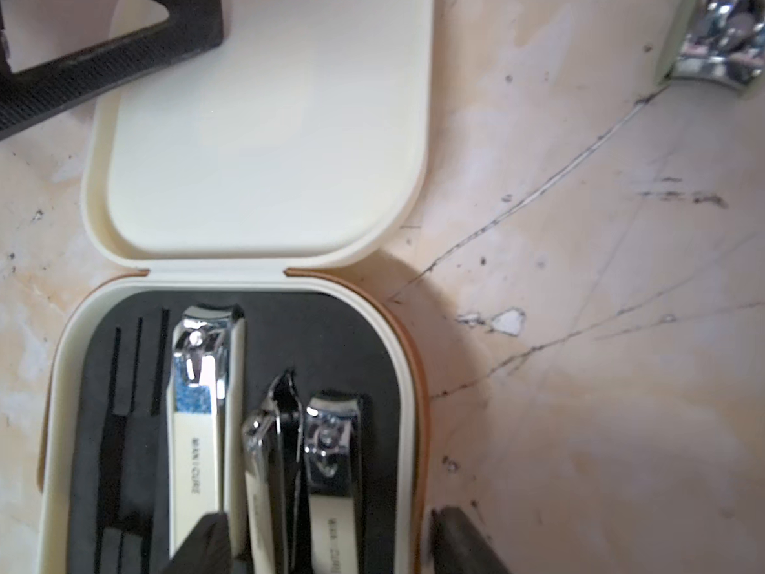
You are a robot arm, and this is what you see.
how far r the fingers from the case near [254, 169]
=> The case near [254, 169] is 9.7 cm away.
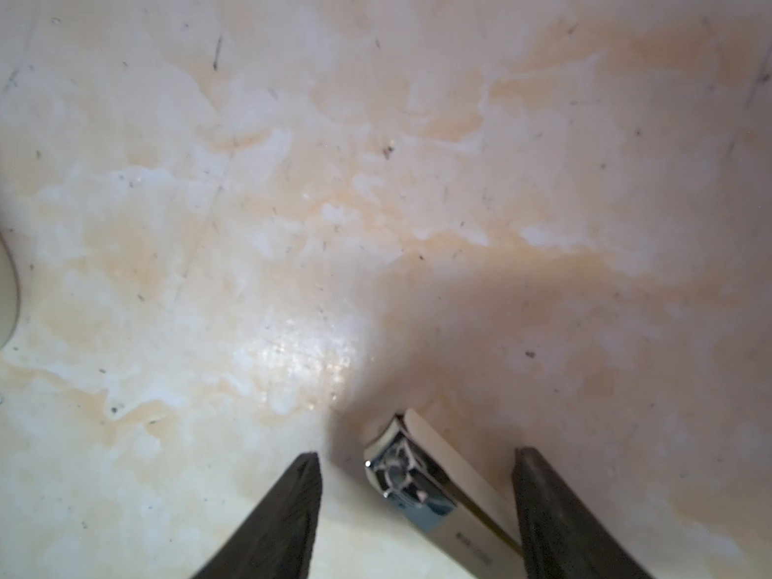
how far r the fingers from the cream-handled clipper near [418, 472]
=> The cream-handled clipper near [418, 472] is 0.8 cm away.
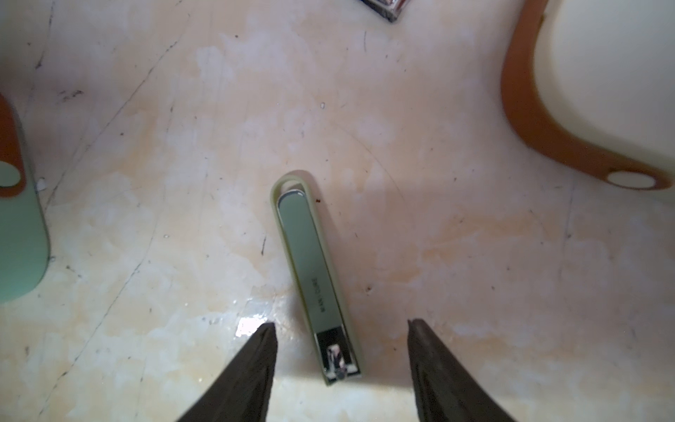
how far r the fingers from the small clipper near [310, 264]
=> The small clipper near [310, 264] is 3.3 cm away.
